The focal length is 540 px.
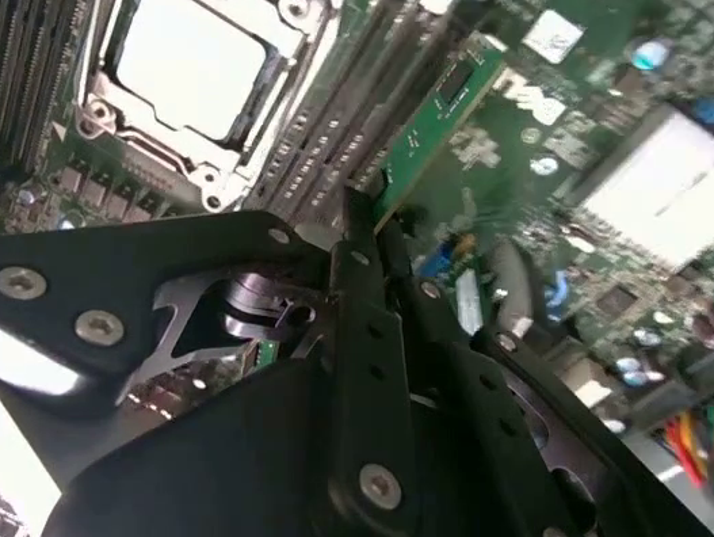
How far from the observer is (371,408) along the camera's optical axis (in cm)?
7.8

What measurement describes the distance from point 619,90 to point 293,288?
0.414 ft

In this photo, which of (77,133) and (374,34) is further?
(77,133)

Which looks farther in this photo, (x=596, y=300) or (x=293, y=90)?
(x=596, y=300)

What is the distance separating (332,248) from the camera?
130 mm

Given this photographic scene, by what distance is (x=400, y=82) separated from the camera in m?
0.18

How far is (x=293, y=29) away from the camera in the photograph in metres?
0.17

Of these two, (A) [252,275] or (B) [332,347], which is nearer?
(B) [332,347]

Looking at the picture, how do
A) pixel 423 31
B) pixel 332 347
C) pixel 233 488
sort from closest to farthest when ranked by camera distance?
pixel 233 488 < pixel 332 347 < pixel 423 31

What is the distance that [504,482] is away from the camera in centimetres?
7.6

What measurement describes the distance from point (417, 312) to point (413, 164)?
0.167 feet

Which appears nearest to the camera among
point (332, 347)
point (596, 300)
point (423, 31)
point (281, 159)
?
point (332, 347)

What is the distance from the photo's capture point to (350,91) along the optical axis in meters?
0.18

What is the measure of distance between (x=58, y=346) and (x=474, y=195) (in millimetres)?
159

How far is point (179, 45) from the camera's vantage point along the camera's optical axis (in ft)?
0.56

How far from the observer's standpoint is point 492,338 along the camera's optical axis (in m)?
0.12

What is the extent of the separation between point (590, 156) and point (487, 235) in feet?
0.15

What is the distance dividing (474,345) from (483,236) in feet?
0.30

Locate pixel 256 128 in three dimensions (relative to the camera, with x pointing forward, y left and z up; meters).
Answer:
(0.189, 0.036, 0.050)

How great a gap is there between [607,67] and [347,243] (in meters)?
0.11

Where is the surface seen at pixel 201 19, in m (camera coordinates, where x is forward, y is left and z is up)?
(0.167, 0.050, 0.080)

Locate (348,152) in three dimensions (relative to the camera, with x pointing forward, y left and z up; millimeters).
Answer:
(192, 3, 42)

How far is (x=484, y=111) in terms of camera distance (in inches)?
7.14
